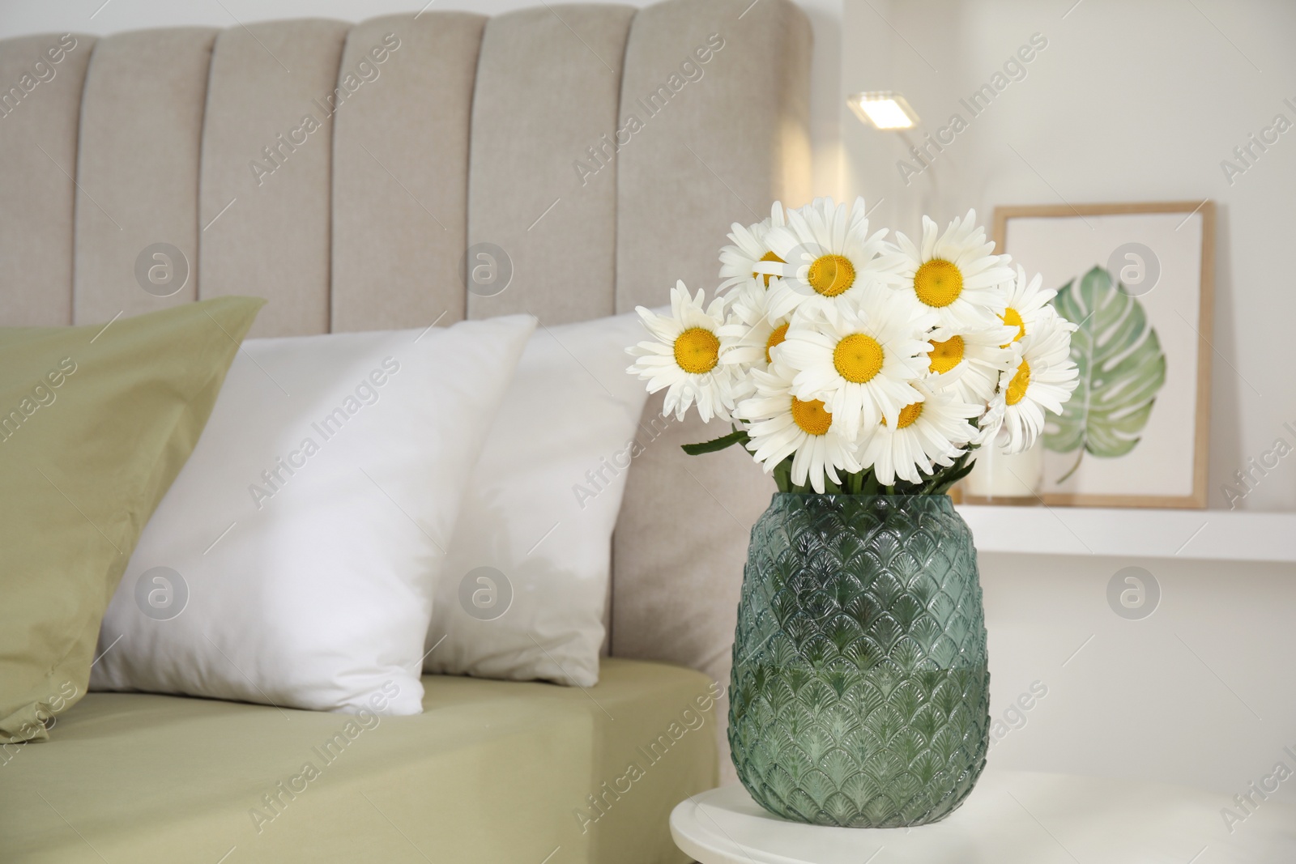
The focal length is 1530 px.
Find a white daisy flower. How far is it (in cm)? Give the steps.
Position in the image: (859, 356)
Endpoints: (794, 380), (930, 328)
Apparent span = sqrt((930 - 794)^2 + (380 - 328)^2) = 146 px
True span: about 8.9 cm
Distance from the camera = focal length * true span / apparent span = 1530 * 8.9 / 146 = 93.3 cm
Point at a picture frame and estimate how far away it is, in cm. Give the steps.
Position in the image: (1170, 329)
Endpoints: (1111, 205), (1142, 505)
Apparent span = sqrt((1142 - 1111)^2 + (505 - 205)^2) = 302 px
True span: about 32.5 cm
Distance from the camera = focal length * true span / apparent span = 1530 * 32.5 / 302 = 164.7 cm
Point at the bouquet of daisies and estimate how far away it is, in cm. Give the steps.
Position in the image: (862, 350)
Endpoints: (628, 350), (1072, 362)
Apparent span = sqrt((1072 - 628)^2 + (362 - 350)^2) = 444 px
True span: about 27.9 cm
Distance from the camera = focal length * true span / apparent span = 1530 * 27.9 / 444 = 96.1 cm
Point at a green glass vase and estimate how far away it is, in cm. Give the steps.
Position in the image: (861, 661)
Endpoints: (859, 827), (861, 495)
Apparent span = sqrt((861 - 859)^2 + (827 - 495)^2) = 332 px
True span: about 21.2 cm
Distance from the camera = focal length * true span / apparent span = 1530 * 21.2 / 332 = 97.7 cm
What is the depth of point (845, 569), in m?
0.982
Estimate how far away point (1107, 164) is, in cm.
168.7
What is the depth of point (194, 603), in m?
1.108
